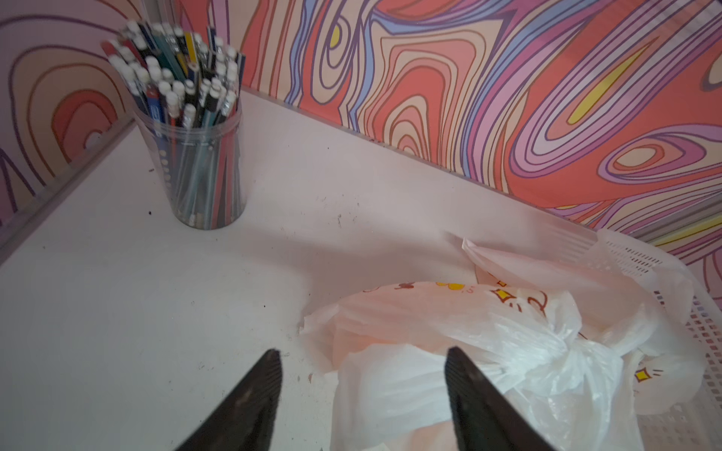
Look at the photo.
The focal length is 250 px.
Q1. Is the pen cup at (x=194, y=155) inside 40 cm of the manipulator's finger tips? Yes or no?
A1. Yes.

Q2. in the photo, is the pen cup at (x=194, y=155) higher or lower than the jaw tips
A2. Higher.

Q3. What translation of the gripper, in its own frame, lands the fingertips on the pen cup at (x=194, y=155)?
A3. 14.6 cm left, 3.7 cm up, 15.7 cm forward.

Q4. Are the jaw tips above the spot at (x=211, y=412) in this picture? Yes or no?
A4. Yes.

